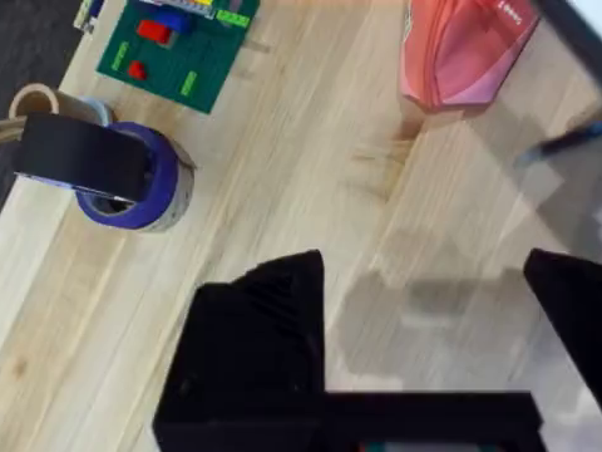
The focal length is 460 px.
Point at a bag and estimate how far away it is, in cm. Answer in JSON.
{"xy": [465, 38], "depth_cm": 31.9}
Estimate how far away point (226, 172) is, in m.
0.44
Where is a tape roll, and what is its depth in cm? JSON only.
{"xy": [153, 214], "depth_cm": 41.5}
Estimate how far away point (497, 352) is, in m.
0.34
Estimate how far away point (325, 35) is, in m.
0.42
